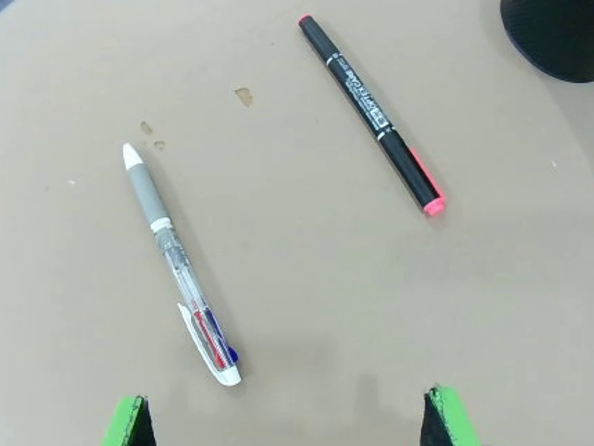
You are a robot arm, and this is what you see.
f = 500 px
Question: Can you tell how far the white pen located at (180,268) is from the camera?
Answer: Somewhere near 0.25 m.

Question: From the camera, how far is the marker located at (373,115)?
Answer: Somewhere near 0.26 m.

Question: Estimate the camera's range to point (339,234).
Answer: The camera is 0.25 m from point (339,234).

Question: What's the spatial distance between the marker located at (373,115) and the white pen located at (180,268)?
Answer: Estimated: 0.13 m.

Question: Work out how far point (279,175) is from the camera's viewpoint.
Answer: I'd say 0.26 m.

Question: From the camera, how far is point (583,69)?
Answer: About 0.25 m from the camera.

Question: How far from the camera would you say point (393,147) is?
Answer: Its depth is about 0.25 m.

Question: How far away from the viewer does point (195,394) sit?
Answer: Its depth is about 0.24 m.

